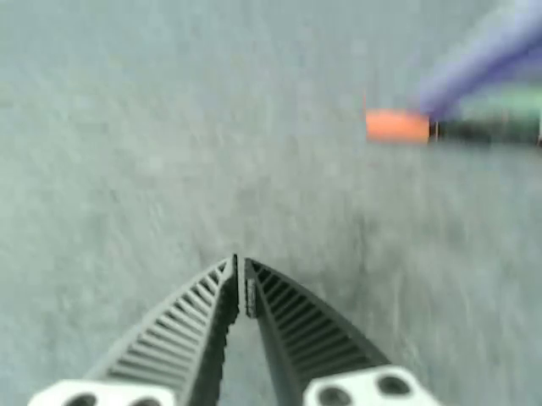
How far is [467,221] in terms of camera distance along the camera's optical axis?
229 millimetres

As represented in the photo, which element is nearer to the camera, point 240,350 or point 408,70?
point 240,350

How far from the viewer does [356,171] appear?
0.813 feet

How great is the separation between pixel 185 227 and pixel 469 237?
0.167 metres

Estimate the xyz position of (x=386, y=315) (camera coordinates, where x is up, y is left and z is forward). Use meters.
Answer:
(-0.059, -0.061, 0.201)

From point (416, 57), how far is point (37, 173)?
287 mm

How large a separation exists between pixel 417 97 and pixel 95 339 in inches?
10.23

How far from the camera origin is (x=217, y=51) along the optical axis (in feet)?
1.008

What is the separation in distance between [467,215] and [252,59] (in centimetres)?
19.2

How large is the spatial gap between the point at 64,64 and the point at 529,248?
347mm

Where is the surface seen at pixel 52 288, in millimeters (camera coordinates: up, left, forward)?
(-47, 119, 211)

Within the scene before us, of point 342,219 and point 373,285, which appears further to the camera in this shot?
point 342,219

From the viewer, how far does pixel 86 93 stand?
11.21 inches

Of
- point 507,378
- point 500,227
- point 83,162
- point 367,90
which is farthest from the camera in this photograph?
point 367,90

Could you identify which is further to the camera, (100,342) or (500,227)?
(500,227)

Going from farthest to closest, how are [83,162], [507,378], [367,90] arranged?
[367,90] → [83,162] → [507,378]

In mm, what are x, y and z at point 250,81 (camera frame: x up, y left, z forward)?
(92, 15, 290)

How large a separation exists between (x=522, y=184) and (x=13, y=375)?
0.307 m

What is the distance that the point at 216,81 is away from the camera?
11.44 inches

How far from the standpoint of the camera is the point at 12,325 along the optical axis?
0.660 ft

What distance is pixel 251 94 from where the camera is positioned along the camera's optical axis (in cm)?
28.4

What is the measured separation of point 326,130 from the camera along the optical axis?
265 mm

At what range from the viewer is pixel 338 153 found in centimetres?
25.5
